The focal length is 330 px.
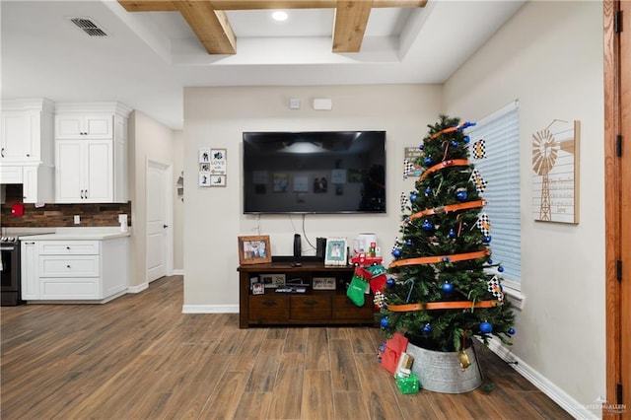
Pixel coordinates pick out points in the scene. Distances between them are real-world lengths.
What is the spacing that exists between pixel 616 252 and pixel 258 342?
8.46ft

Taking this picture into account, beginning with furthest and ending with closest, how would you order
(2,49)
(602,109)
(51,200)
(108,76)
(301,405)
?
1. (51,200)
2. (108,76)
3. (2,49)
4. (301,405)
5. (602,109)

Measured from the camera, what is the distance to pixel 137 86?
3.75m

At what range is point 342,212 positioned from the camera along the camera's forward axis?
11.9ft

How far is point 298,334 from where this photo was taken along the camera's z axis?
10.2 feet

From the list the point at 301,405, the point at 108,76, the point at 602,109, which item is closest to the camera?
the point at 602,109

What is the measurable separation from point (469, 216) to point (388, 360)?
120 cm

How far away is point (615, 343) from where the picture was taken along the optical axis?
1.59m

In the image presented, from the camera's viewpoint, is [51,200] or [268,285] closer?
[268,285]

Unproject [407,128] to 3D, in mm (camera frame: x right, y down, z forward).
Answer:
(1051, -927, 3705)

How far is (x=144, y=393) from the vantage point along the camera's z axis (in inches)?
83.4

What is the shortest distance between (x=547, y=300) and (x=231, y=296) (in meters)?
2.98

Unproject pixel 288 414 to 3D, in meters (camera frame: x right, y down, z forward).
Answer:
(-0.16, 1.19, 1.89)

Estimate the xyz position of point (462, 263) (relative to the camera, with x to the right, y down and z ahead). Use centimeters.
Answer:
(97, 36, 215)

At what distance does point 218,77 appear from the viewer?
348 centimetres

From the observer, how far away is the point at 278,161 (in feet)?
11.8

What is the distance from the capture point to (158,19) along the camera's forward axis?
2.86 metres

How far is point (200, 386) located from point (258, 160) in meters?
2.26

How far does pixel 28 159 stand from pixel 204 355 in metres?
3.66

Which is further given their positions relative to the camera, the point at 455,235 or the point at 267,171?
the point at 267,171

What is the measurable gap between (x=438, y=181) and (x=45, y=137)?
4.86 meters

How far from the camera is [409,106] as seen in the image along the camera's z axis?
3.71 meters

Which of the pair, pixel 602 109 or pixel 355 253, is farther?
pixel 355 253
